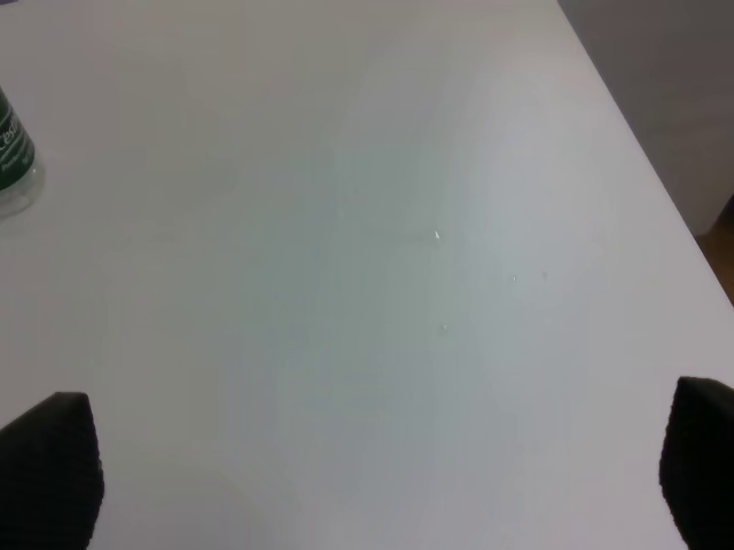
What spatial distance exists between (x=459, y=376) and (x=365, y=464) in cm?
7.2

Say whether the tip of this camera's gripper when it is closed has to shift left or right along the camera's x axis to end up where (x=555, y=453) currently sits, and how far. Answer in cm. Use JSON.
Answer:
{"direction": "right", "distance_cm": 9.2}

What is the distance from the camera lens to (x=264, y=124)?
504 millimetres

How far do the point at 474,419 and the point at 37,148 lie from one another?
356 mm

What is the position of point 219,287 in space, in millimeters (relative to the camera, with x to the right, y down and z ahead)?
(-87, 5, 417)

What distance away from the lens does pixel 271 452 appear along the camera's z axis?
1.159ft

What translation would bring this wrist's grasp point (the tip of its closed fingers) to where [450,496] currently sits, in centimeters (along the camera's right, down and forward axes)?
(3.7, 7.6, 22.0)

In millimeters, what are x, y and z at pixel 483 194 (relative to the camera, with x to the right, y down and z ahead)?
(79, -57, 462)

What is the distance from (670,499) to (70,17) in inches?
24.09

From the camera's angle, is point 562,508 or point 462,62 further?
point 462,62

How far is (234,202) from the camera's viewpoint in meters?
0.46

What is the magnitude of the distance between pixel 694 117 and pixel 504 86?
0.58 meters

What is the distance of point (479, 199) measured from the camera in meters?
0.46

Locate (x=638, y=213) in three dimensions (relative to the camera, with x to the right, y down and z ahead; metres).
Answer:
(0.177, -0.043, 0.450)

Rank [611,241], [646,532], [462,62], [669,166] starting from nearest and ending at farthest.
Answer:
[646,532], [611,241], [462,62], [669,166]

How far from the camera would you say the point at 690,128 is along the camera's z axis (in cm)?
100.5

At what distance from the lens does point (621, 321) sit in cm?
40.0

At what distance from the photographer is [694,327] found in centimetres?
39.7

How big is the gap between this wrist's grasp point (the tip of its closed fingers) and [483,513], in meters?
0.24

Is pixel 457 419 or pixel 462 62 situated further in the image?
pixel 462 62

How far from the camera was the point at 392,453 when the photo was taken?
0.35 metres

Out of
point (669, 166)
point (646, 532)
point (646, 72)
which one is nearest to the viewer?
point (646, 532)

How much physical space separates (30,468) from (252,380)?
28.4cm

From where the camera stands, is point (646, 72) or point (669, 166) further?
point (669, 166)

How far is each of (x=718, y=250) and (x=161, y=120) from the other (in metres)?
1.25

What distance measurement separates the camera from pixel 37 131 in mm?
501

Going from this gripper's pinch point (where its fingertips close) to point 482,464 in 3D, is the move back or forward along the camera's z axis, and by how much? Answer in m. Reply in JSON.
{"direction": "forward", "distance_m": 0.229}
